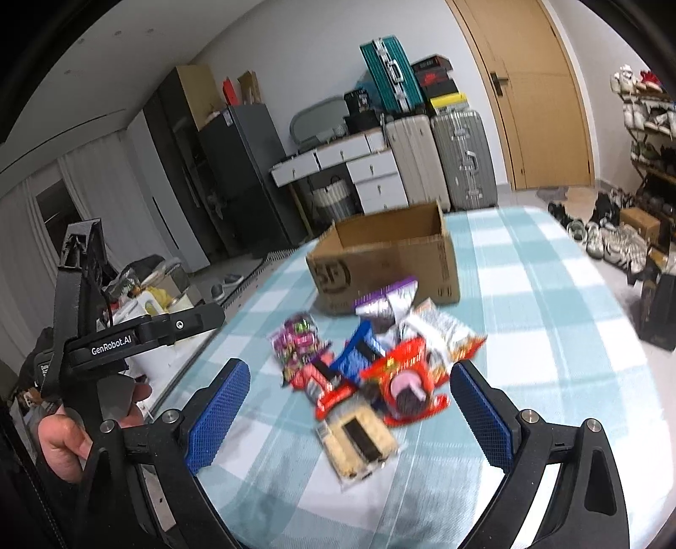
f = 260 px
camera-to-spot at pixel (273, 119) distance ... 224 centimeters
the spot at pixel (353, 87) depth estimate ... 186 centimeters
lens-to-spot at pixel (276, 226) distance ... 244 centimeters
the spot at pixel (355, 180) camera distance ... 197 centimeters
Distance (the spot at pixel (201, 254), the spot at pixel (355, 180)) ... 238 centimeters
